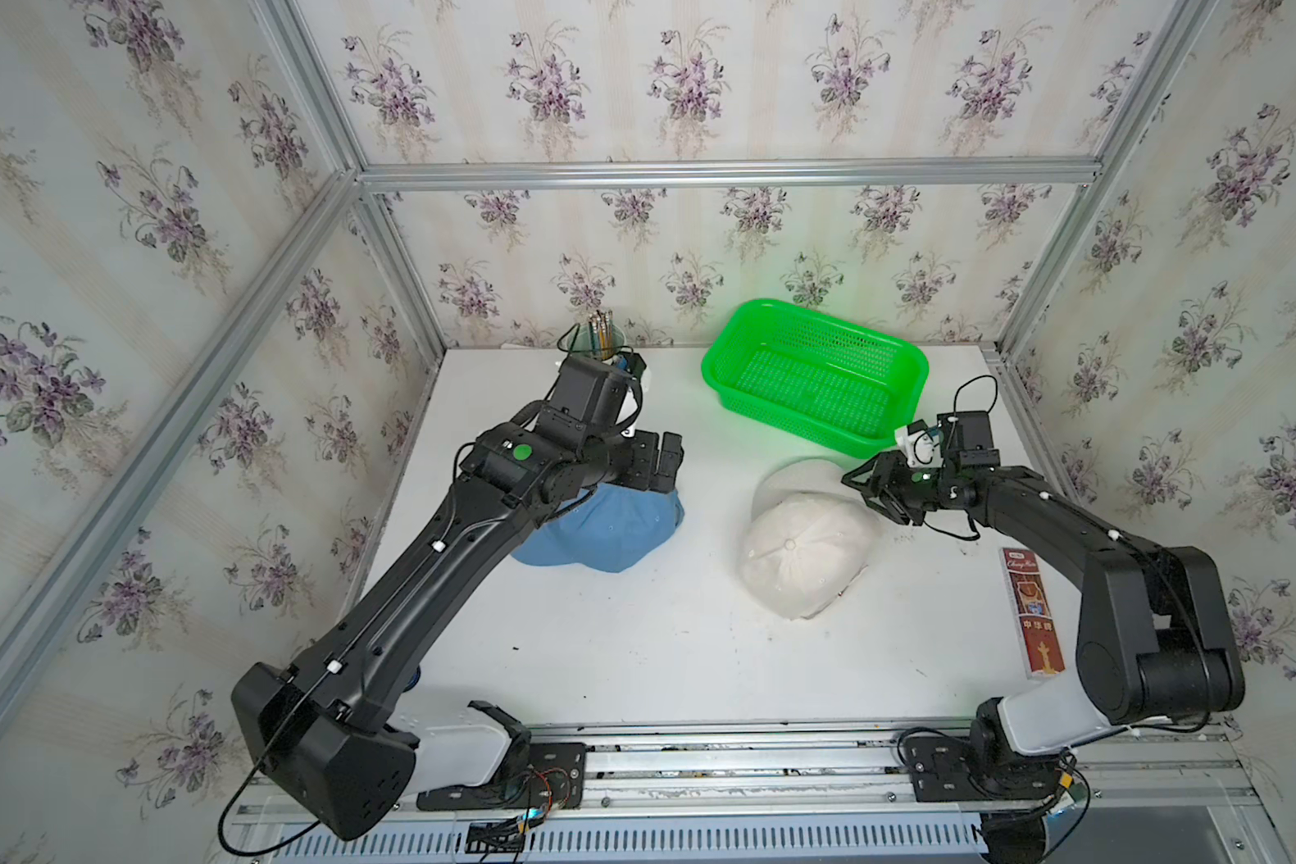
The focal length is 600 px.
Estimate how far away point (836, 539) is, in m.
0.813
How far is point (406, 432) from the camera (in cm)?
114.5
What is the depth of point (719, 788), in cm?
73.9
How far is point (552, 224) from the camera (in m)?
1.063
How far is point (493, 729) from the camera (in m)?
0.622
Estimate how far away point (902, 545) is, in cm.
95.6
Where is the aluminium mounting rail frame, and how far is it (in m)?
(670, 807), 0.731 m
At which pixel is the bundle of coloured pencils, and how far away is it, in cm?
(601, 324), 102.2 cm
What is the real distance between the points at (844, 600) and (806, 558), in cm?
11.7
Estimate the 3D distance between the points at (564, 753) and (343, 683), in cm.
44.6
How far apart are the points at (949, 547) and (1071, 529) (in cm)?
42.6
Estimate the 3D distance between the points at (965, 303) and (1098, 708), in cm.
87.7
